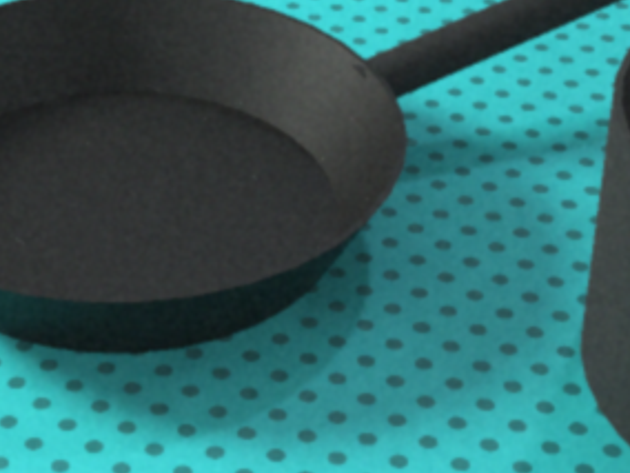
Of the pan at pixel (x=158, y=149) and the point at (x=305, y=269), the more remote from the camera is the pan at pixel (x=158, y=149).
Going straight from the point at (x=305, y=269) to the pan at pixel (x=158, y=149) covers 14.7 cm.
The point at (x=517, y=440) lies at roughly 69.5 cm from the camera.
